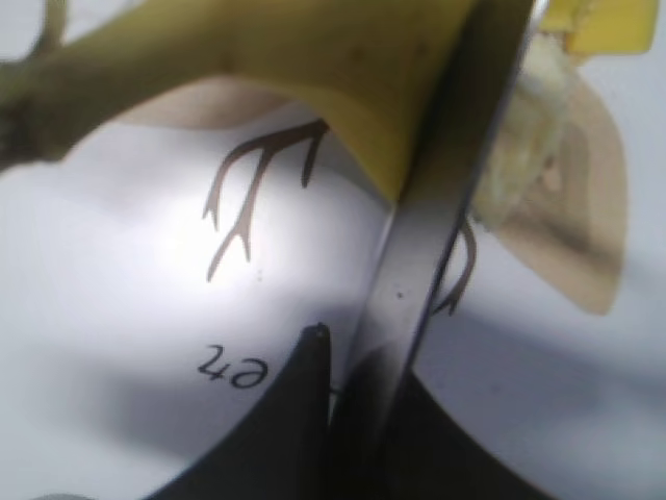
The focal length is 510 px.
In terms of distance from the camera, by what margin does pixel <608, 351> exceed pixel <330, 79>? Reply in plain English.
Along the depth axis, pixel <608, 351> lies beyond pixel <330, 79> by 2.1 cm.
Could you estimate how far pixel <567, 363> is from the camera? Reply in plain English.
The depth of pixel <567, 363> is 13.5 cm.
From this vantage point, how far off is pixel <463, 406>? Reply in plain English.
The distance from the camera to pixel <463, 406> is 13.6 cm.
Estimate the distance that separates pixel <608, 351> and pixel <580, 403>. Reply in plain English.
The straight-line distance between pixel <608, 351> and pixel <580, 403> is 1.6 cm.
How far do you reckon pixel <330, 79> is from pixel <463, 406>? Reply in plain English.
Measured point to point, pixel <330, 79> and pixel <463, 406> are 9.0 cm apart.
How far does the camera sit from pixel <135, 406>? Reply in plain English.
The image puts pixel <135, 406> at a depth of 13.4 cm.
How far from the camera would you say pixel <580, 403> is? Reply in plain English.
From the lens, pixel <580, 403> is about 13.7 cm away.
